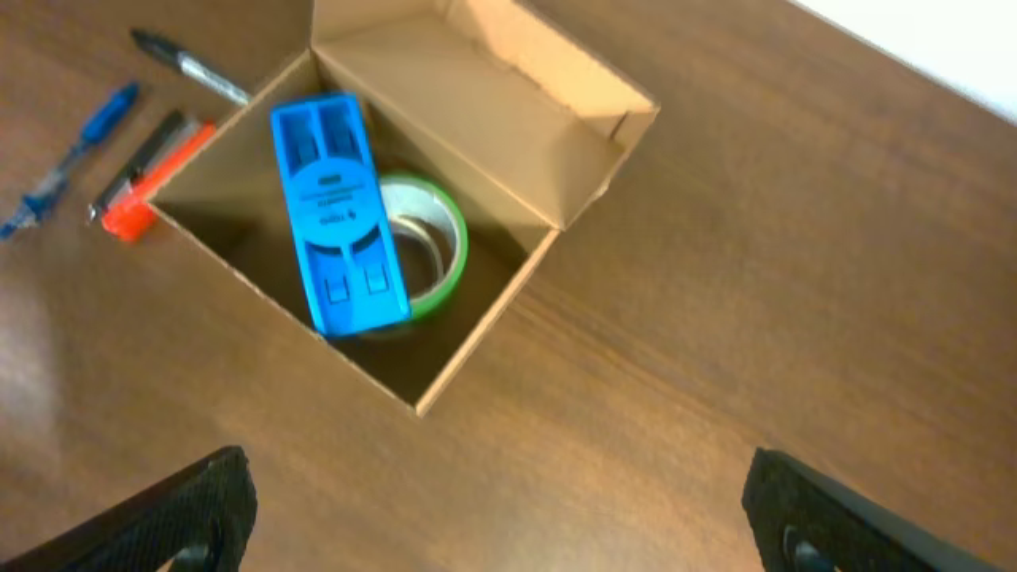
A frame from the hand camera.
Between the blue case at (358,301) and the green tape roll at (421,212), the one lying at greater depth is the green tape roll.
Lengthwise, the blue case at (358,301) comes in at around 5.7 inches.
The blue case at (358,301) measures 2.0 inches across.
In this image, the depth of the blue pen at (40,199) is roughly 14.3 inches.
